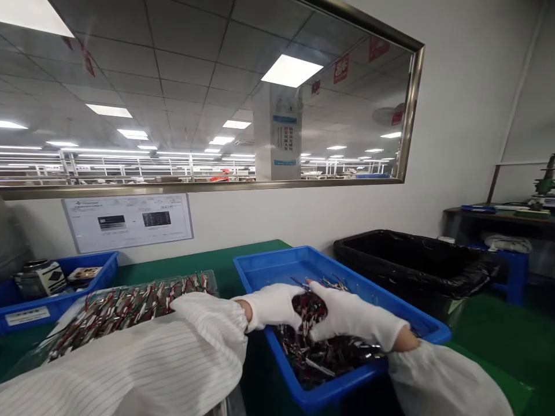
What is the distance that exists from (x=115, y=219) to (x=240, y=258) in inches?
16.26

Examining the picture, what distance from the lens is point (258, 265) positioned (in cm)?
54.2

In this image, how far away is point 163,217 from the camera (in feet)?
1.92

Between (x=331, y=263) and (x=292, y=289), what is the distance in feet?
0.75

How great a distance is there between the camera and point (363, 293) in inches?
15.50

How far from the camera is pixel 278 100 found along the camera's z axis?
2.32 m

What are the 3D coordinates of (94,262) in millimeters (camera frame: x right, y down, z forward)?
(-536, 210, 503)

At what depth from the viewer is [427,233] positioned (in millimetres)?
1539

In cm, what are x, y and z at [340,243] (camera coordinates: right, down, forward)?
(30.5, 23.1, 92.5)

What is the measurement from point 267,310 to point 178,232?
0.51m

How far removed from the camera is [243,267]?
20.68 inches

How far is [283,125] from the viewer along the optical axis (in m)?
2.63

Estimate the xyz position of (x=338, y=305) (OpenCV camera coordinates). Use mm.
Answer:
(85, 183, 268)

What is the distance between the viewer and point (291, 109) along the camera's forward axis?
252.0cm

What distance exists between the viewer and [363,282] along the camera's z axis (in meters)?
0.40
